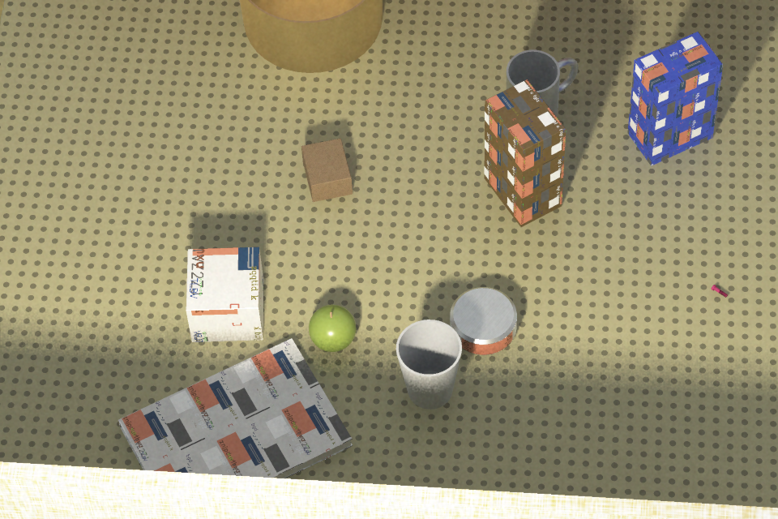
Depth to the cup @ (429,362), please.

From the viewpoint of this photo, the cup @ (429,362) is 3.07 meters away.

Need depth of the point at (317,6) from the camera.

The camera sees the point at (317,6) at a depth of 3.41 meters.

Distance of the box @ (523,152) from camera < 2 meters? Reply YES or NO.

NO

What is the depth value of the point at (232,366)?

From where the picture was taken, the point at (232,366) is about 3.08 meters away.

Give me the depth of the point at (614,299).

The point at (614,299) has a depth from the camera of 3.14 meters.

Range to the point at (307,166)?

The z-distance from the camera to the point at (307,166) is 3.22 meters.

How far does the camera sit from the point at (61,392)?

The point at (61,392) appears at a camera distance of 3.09 meters.

